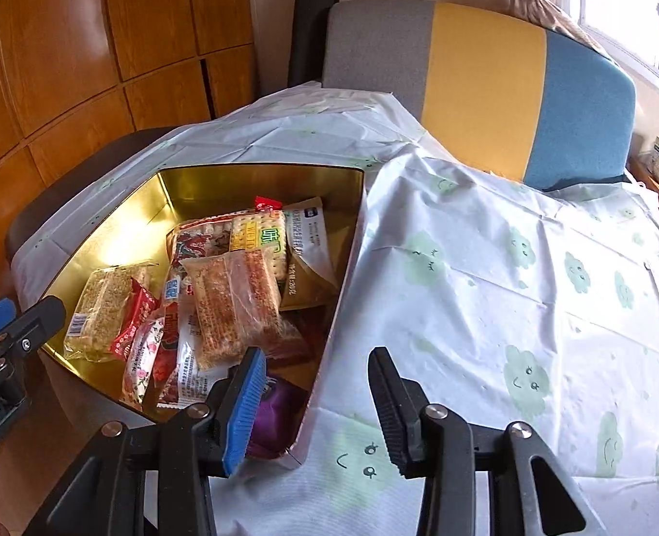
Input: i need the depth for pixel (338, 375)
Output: 7.7 in, roughly.
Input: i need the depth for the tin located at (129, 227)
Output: 12.0 in, roughly.
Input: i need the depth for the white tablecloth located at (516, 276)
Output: 10.4 in, roughly.
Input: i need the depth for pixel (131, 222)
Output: 12.1 in, roughly.
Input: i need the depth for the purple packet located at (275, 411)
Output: 5.8 in, roughly.
